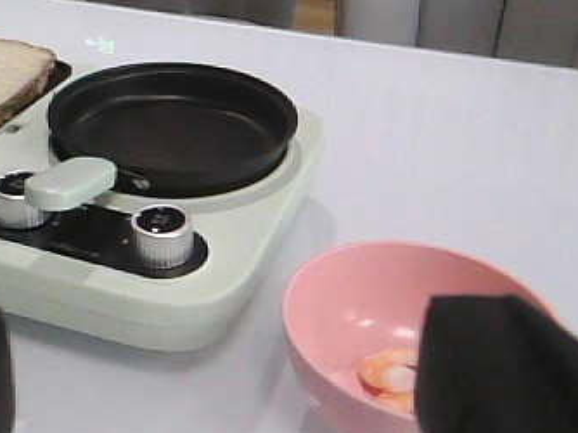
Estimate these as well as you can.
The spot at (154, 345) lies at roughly 43.1 centimetres from the camera.
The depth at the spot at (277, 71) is 82.2 centimetres.
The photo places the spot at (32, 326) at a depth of 47.5 centimetres.
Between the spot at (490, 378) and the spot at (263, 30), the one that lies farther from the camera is the spot at (263, 30).
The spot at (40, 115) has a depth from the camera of 56.7 centimetres.
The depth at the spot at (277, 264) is 54.6 centimetres.
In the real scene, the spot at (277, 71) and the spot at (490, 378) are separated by 73.7 centimetres, point to point.
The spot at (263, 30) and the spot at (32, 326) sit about 53.2 centimetres from each other.
